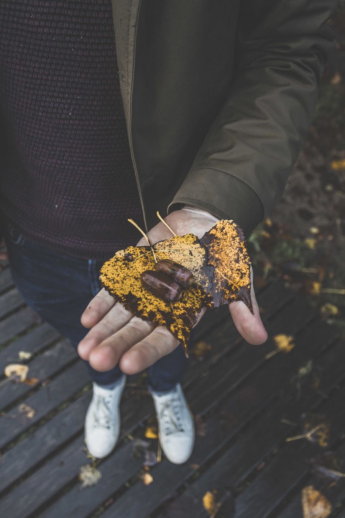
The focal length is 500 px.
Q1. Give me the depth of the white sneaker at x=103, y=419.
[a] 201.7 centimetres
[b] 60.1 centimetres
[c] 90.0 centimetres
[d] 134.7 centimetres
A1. d

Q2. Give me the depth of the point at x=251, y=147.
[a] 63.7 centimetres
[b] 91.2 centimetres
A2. b

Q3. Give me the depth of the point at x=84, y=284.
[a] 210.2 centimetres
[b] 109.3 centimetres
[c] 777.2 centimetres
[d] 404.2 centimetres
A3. b

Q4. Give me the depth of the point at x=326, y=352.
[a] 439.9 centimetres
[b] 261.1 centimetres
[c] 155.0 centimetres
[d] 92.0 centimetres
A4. c

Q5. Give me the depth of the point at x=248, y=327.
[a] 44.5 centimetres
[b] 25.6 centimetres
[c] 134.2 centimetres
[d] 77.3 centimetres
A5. d

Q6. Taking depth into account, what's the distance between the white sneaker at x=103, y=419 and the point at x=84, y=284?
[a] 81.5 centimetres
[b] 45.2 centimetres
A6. b

